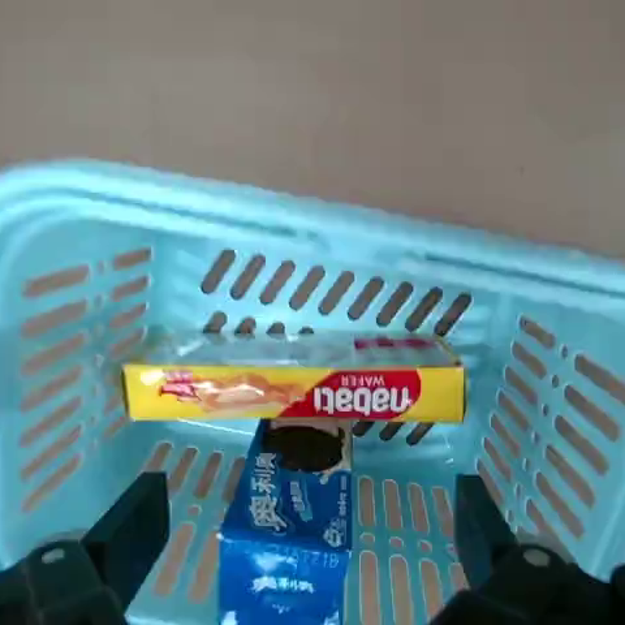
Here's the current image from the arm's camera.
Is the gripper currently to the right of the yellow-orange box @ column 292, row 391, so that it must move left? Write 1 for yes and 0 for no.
1
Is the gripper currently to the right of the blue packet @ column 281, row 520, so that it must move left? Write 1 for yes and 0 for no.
1
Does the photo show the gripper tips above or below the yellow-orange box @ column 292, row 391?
Below.
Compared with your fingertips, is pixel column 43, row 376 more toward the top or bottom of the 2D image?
Top.
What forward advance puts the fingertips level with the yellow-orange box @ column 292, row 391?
132mm.
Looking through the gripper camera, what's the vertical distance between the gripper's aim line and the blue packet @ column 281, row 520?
Down 54mm.
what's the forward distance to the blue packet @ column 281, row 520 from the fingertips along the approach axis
76mm.
